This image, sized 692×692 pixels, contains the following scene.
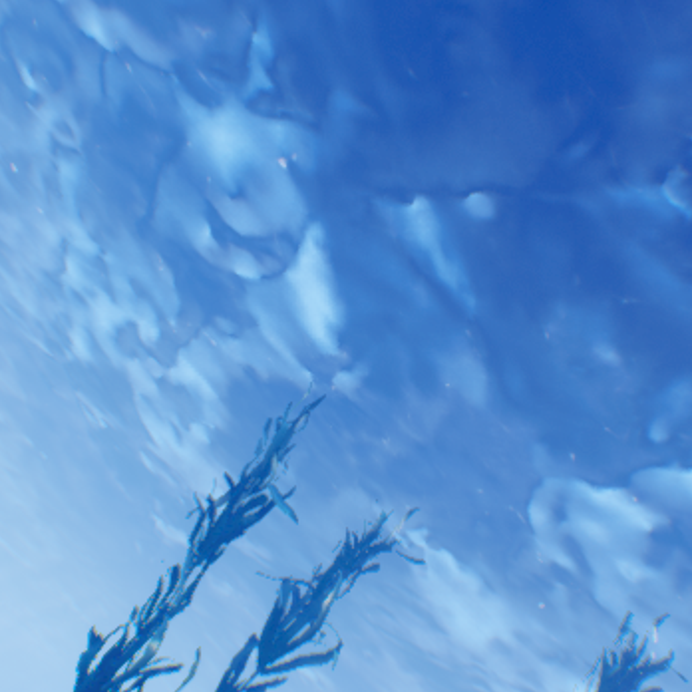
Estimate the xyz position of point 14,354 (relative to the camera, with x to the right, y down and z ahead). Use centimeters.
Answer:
(-1191, 33, 2308)

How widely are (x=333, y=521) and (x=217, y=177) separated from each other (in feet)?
33.0

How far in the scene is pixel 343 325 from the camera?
13.1 metres

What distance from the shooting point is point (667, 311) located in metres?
9.27

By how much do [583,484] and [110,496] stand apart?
20479mm

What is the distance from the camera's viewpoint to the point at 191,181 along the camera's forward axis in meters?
13.0

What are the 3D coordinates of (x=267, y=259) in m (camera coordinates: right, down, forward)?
(-1.61, -1.78, 13.17)

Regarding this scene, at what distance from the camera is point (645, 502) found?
1153cm

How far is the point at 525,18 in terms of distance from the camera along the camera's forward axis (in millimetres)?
8082

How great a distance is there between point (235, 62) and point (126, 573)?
27754 mm

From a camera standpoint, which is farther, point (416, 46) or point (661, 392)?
point (661, 392)

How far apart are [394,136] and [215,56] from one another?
3549mm

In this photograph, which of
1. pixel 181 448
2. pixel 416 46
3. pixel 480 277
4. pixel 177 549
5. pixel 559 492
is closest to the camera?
pixel 416 46

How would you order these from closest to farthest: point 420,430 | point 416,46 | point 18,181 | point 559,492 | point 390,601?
point 416,46
point 559,492
point 420,430
point 18,181
point 390,601

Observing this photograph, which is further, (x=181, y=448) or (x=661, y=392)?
(x=181, y=448)

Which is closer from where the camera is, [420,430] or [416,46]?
[416,46]

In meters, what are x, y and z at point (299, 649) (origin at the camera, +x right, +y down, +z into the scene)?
(-1.83, 11.98, 25.02)

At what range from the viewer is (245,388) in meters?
16.4

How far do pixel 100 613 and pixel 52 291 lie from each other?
1114 inches

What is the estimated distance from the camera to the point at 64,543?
34.4 m

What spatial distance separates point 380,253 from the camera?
1149 cm

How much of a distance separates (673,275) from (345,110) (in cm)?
555

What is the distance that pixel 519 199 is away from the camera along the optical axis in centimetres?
950
